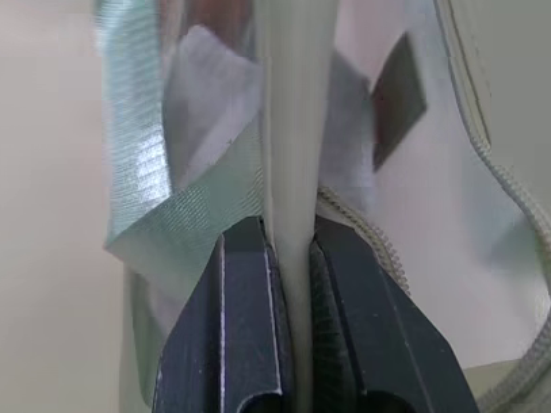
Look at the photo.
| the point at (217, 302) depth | 67 mm |
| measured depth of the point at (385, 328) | 65 mm |
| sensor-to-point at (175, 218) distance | 119 mm |
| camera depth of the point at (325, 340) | 68 mm |
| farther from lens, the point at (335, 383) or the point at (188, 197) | The point at (188, 197) |
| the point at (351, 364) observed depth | 61 mm |
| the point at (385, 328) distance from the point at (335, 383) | 9 mm |
